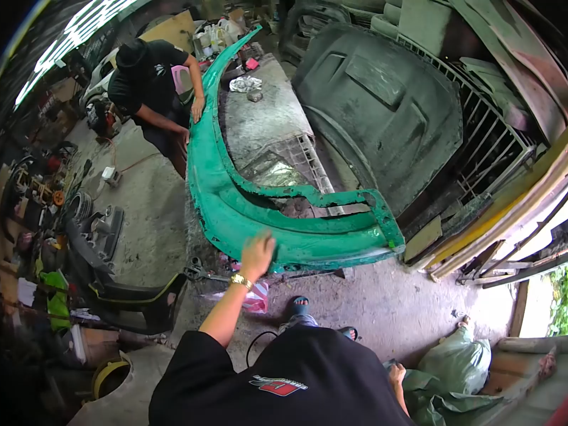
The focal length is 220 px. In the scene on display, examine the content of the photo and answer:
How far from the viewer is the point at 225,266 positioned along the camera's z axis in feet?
2.410

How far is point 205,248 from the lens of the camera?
2.553 ft

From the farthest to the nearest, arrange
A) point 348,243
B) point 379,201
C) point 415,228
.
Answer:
1. point 415,228
2. point 348,243
3. point 379,201

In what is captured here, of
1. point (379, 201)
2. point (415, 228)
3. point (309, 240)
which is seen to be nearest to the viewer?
point (379, 201)

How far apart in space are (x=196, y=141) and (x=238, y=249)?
76.2 centimetres

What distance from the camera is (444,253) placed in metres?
1.116

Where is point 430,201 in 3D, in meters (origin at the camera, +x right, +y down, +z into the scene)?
(0.960, -0.083, 1.198)

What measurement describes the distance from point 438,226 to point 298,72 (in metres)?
1.981

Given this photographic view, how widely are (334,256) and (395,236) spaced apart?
0.524 feet

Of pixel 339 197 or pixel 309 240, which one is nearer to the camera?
pixel 339 197

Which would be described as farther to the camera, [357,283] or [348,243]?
[357,283]

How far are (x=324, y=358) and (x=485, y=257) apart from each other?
1.450 meters

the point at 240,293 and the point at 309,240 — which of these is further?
the point at 309,240

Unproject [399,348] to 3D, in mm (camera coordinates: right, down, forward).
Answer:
(763, 924, 1114)

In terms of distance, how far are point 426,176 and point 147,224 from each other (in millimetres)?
2560

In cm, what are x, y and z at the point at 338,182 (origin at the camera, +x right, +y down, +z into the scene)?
(46.7, -26.0, 181.3)

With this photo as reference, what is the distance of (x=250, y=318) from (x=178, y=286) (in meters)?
0.585

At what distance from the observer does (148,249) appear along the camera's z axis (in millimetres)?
1830

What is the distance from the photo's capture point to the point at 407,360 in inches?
41.89

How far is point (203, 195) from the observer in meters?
0.894

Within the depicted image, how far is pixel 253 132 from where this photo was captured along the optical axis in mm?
1053

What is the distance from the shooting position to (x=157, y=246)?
182.5 cm

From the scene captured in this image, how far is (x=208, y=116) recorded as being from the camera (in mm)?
1163
